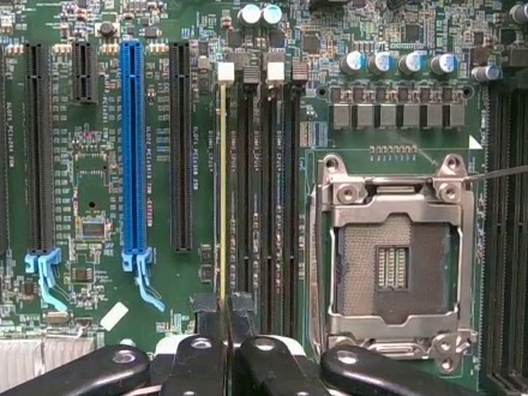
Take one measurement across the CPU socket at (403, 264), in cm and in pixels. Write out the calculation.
Real span ≈ 7.4 cm
Endpoints: (316, 264), (472, 264)
Apparent span = 472 - 316 = 156 px
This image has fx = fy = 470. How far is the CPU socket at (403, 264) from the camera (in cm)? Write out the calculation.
Distance = focal length · real span / apparent span = 470 · 7.4 / 156 = 22.3 cm
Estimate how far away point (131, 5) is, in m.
0.21
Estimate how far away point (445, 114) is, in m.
0.21
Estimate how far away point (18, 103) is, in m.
0.21
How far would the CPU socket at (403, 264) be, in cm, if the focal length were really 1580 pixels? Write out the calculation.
Distance = focal length · real span / apparent span = 1580 · 7.4 / 156 = 74.9 cm
